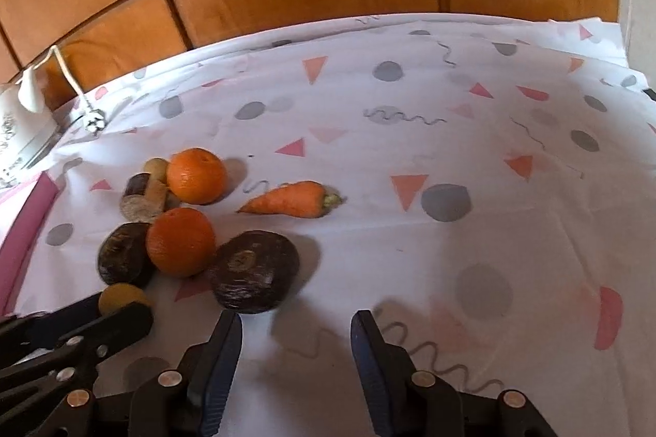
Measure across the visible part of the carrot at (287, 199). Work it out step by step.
Real size: about 5.2 cm
Edge pixels: (252, 199), (341, 199)
Apparent size = 341 - 252 = 89 px
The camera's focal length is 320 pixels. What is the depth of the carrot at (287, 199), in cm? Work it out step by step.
Depth = focal length * real size / apparent size = 320 * 5.2 / 89 = 18.7 cm
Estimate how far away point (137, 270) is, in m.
0.163
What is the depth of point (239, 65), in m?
0.364
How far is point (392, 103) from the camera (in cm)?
24.1
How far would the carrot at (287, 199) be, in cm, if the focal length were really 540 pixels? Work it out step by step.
Depth = focal length * real size / apparent size = 540 * 5.2 / 89 = 31.6 cm
